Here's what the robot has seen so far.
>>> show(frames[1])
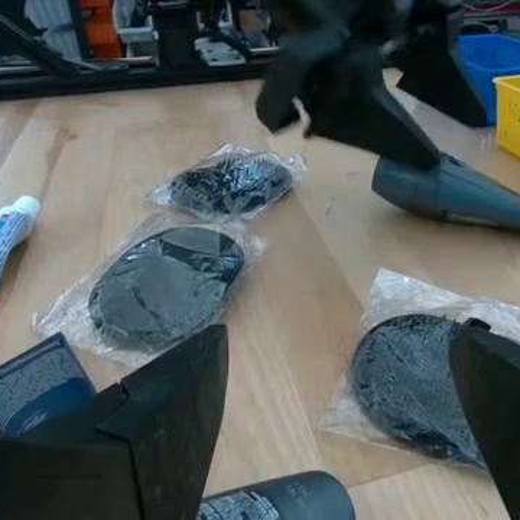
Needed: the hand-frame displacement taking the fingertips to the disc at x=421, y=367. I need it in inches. 1.8 in right / 2.3 in down / 3.2 in forward
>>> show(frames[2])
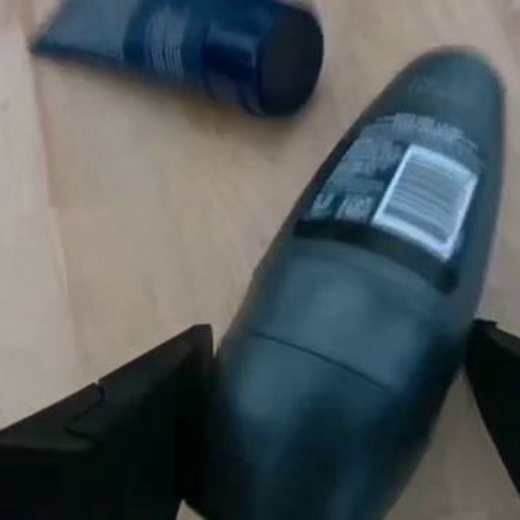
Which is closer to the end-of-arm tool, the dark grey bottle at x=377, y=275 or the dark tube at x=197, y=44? the dark grey bottle
